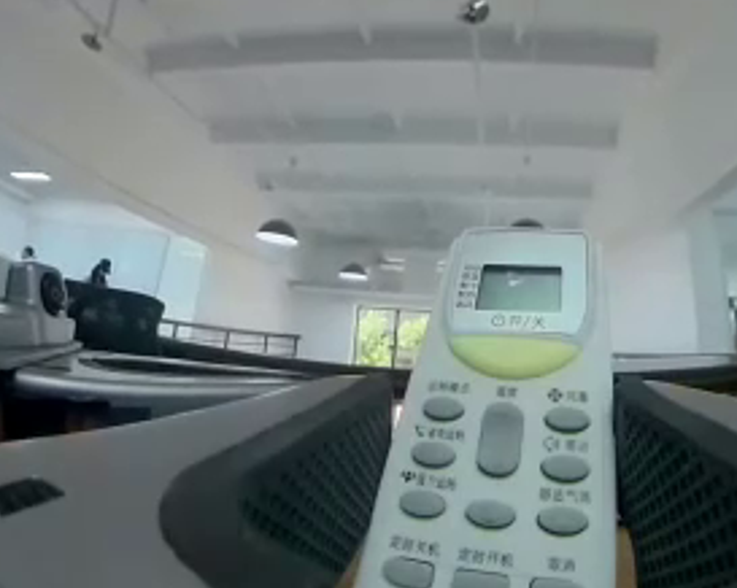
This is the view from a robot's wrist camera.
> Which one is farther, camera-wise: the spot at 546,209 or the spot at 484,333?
the spot at 546,209
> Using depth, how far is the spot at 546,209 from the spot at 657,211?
around 2.62 m
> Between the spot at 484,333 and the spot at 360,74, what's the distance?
around 4.31 m
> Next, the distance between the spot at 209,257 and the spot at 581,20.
around 5.50 m
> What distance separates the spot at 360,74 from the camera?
around 3.82 m
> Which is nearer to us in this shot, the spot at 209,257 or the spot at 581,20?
the spot at 581,20
